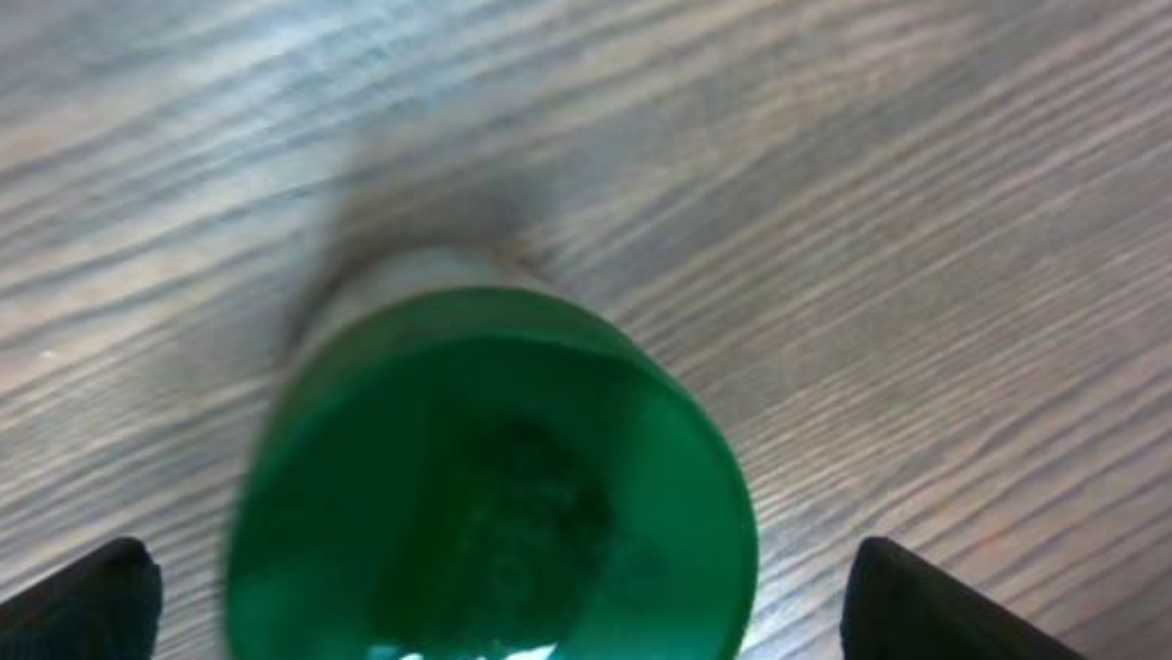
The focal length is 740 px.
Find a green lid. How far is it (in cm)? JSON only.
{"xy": [494, 547], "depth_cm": 8.4}
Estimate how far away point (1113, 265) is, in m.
0.186
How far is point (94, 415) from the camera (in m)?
0.159
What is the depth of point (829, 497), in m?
0.188
